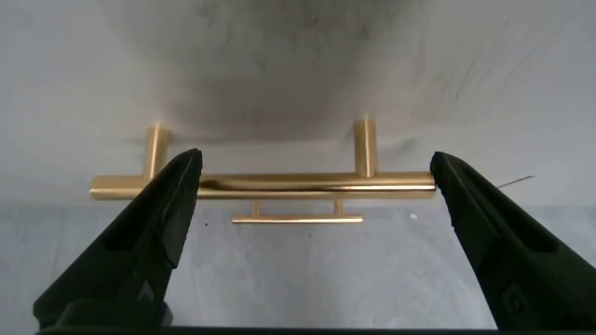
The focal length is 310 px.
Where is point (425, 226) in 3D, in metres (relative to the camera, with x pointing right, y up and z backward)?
(0.229, -0.104, -0.538)

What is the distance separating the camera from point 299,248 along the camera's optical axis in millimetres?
546

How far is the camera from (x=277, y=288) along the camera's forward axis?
532mm

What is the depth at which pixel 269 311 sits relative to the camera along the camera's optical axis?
523 millimetres

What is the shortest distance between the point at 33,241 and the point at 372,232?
2.108ft

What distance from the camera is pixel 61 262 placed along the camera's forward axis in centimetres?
55.9

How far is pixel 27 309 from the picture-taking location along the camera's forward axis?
56.6 centimetres

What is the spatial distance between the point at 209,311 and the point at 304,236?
0.689ft

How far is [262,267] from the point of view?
1.784ft

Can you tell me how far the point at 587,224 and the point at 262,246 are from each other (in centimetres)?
56.6

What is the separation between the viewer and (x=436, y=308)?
50.0cm

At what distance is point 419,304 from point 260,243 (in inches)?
11.40

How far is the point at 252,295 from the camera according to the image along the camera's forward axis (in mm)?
532

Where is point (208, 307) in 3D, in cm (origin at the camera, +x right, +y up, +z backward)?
(-15.4, -24.6, -53.4)

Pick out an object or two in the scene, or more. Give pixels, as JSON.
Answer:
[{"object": "drawer handle", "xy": [270, 184]}]
